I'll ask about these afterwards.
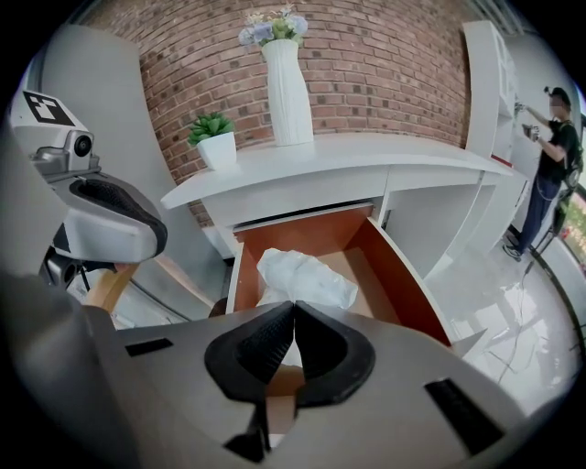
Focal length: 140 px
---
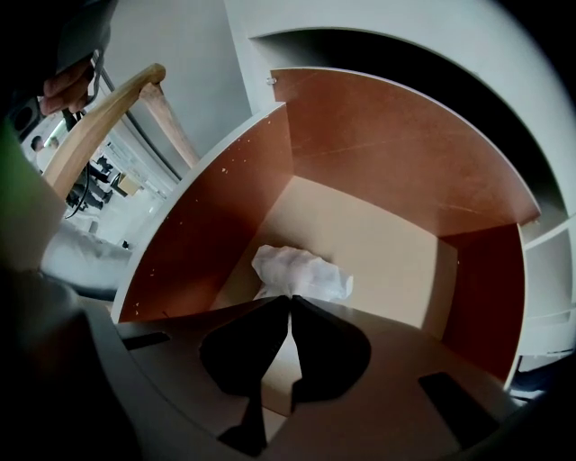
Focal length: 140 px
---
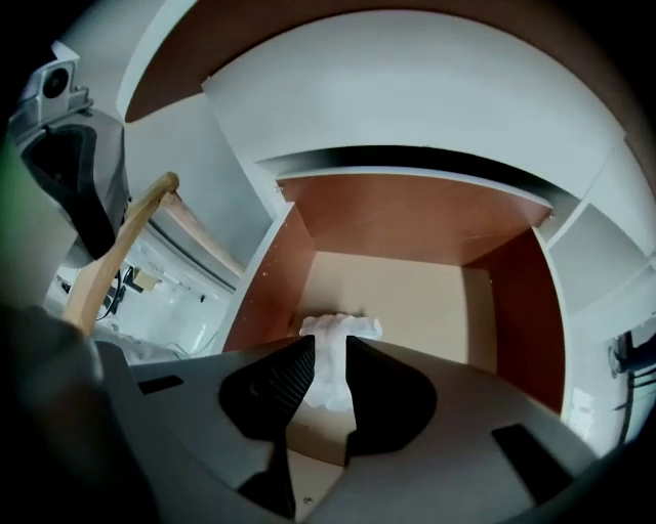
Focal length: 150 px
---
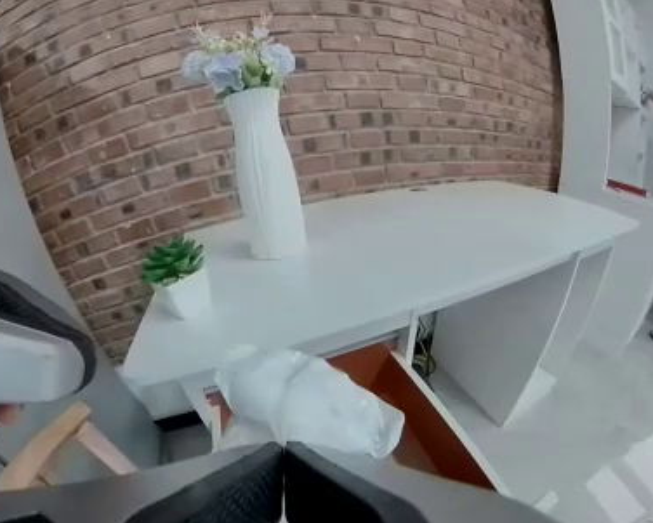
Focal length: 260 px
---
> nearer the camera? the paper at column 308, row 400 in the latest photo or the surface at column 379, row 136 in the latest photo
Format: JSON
{"result": "paper at column 308, row 400 in the latest photo"}
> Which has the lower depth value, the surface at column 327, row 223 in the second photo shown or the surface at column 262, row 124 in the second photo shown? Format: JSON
{"result": "surface at column 262, row 124 in the second photo shown"}
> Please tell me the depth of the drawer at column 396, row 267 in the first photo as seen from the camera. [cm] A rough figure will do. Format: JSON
{"result_cm": 21}
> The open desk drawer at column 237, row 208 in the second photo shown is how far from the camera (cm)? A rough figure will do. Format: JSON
{"result_cm": 11}
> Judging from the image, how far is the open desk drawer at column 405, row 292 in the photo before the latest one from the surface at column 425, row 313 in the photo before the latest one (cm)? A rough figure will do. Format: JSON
{"result_cm": 4}
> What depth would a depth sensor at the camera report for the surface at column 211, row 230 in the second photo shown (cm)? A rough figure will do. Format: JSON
{"result_cm": 10}
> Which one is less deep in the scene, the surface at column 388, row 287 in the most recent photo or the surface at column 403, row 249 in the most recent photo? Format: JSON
{"result": "surface at column 388, row 287 in the most recent photo"}
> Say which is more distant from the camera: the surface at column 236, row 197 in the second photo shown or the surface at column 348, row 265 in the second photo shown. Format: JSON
{"result": "surface at column 348, row 265 in the second photo shown"}
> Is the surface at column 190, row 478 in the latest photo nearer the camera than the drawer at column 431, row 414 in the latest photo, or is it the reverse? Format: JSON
{"result": "surface at column 190, row 478 in the latest photo"}
